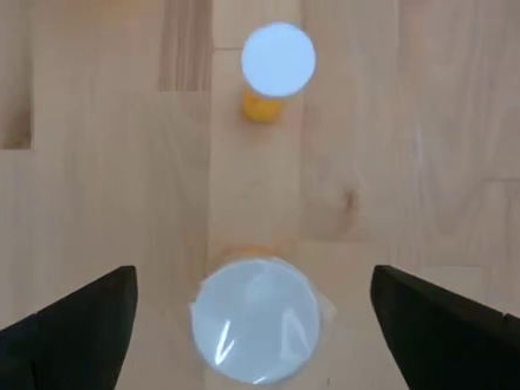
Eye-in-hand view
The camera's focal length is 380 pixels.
In the direction the gripper is pointing, how far off is the white cap at (279, 49) in cm? Leave out the unit. -> 5.1
I need to point straight at the white cap at (279, 49). How much left/right, how much up/down in cm? Leave out the unit. Count right and up as positive. -> [+1.2, +6.3]
